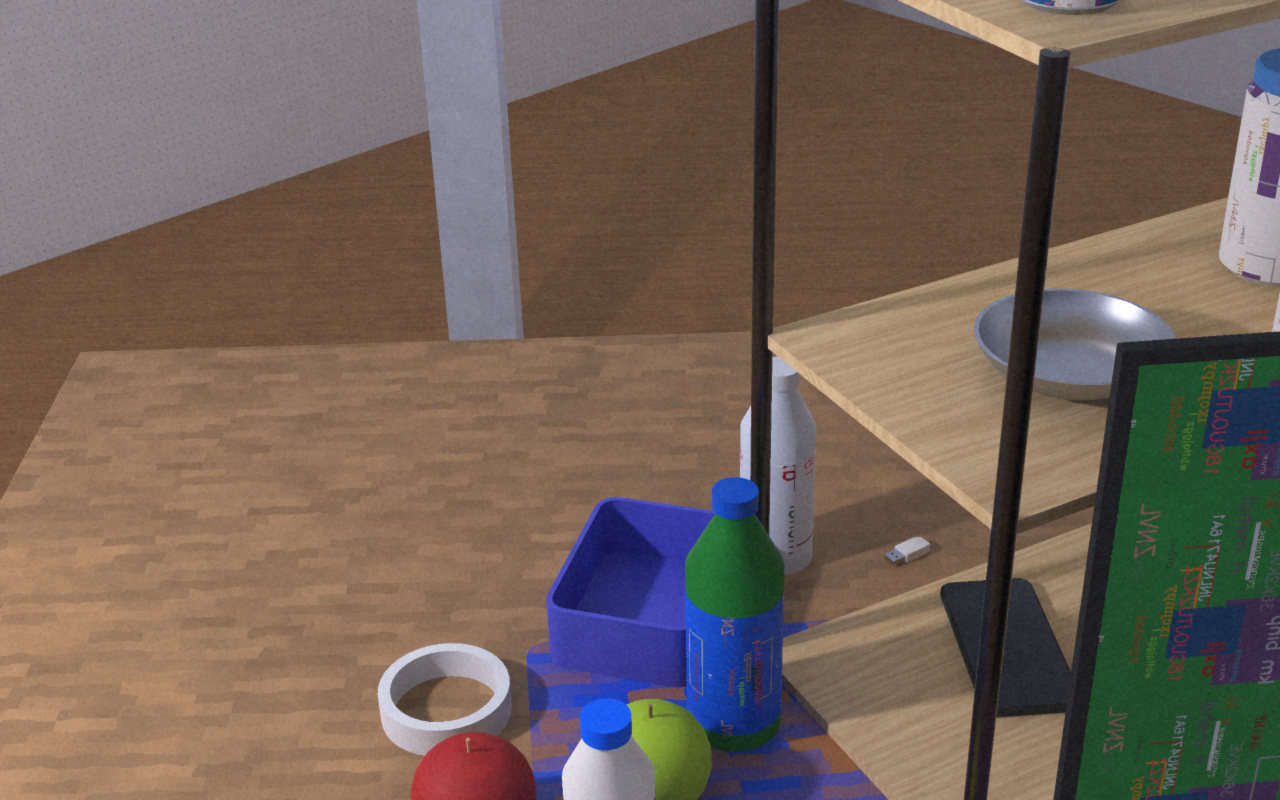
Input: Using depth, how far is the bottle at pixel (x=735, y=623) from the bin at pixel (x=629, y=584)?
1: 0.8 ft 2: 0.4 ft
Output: 1: 0.8 ft
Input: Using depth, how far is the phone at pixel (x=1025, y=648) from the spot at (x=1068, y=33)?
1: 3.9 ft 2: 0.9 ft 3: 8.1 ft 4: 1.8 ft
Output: 4: 1.8 ft
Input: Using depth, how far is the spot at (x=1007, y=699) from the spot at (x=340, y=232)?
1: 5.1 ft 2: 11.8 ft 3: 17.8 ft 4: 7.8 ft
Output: 4: 7.8 ft
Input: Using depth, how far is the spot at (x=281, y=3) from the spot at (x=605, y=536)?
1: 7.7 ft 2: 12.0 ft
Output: 1: 7.7 ft
